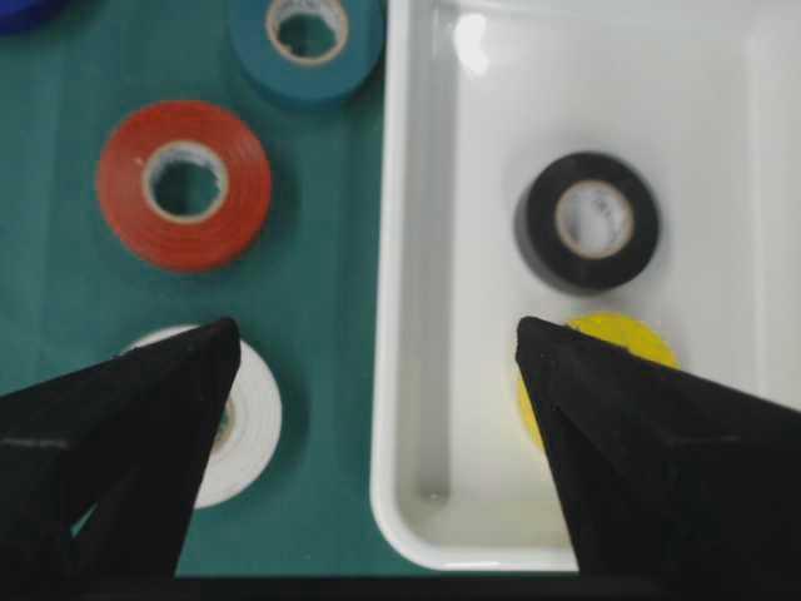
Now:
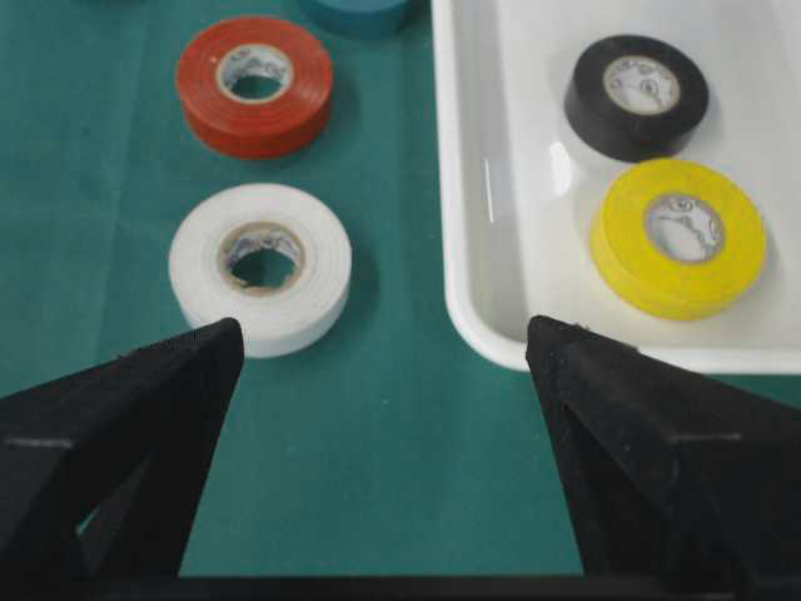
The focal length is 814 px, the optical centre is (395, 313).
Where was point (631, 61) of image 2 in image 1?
[589, 187]
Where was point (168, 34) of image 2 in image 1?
[87, 98]
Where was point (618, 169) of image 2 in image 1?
[558, 299]
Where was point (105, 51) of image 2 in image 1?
[14, 119]
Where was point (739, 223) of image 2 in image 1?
hidden
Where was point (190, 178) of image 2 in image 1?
[114, 294]
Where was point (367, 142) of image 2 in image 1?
[305, 254]
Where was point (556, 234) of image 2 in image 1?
[487, 374]
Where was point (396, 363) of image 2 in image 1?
[318, 515]
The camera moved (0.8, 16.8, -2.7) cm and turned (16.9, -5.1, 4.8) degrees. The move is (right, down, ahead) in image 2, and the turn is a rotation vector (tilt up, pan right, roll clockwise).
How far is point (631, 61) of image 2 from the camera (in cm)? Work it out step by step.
Match in image 1: (589, 187)
Lens distortion: small
Corrected for the turn = (589, 187) rotated by (-16.9, 5.1, -4.8) degrees = (665, 409)
Parallax in y = 409 - 61 = 348 px
Pixels from centre = 409 - 313 = 96 px
Depth = (focal length · move down - pixels from centre · move ahead) / parallax = (814 · 16.8 - 96 · (-2.7)) / 348 = (13675.2 - (-259.2)) / 348 = 13934.4 / 348 = 40.0 cm
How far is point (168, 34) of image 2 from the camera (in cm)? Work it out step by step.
Match in image 1: (87, 98)
Lens distortion: small
Corrected for the turn = (87, 98) rotated by (-16.9, 5.1, -4.8) degrees = (169, 367)
Parallax in y = 367 - 34 = 333 px
Pixels from centre = 367 - 313 = 54 px
Depth = (focal length · move down - pixels from centre · move ahead) / parallax = (814 · 16.8 - 54 · (-2.7)) / 333 = (13675.2 - (-145.8)) / 333 = 13821 / 333 = 41.5 cm
